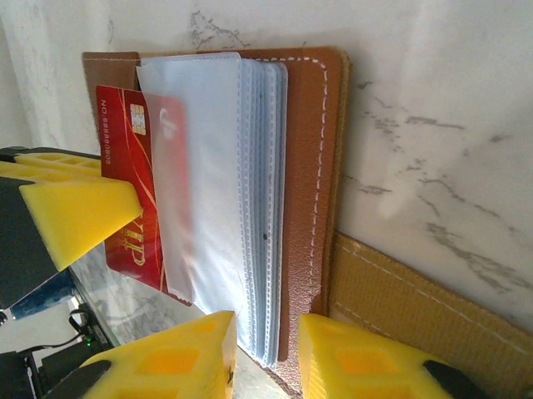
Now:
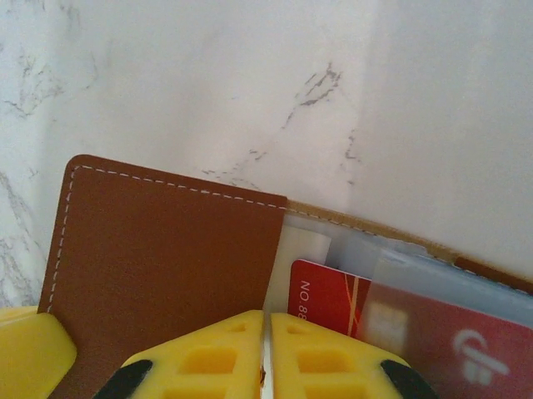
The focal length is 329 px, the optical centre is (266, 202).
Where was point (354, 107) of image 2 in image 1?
[119, 38]
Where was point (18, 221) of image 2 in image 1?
hidden
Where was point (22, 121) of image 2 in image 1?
[51, 98]
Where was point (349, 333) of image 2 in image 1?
on the gripper
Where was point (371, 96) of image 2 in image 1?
[120, 29]
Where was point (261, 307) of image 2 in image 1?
moved
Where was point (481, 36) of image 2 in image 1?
out of view
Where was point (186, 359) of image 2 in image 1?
on the gripper
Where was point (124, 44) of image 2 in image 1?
[64, 31]
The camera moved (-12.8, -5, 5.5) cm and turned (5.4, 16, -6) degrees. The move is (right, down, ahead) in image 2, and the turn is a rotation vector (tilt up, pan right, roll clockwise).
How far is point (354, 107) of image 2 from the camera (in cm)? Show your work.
Same point in image 1: (119, 38)
Lens distortion: small
With the camera's turn undone = (119, 38) rotated by (-5.4, -16, 6) degrees = (21, 29)
Shift in x = 21 − 354 = -333 px
Pixels from centre = 21 − 266 = -245 px
Depth = (focal length × move right − pixels from centre × move ahead) / shift = (329 × (-12.8) − (-245) × 5.5) / (-333) = (-4211.2 − (-1347.5)) / (-333) = -2863.7 / (-333) = 8.6 cm
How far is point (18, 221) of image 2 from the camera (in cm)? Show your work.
Same point in image 1: hidden, so can't triangulate
Depth by eye ≈ 22.5 cm
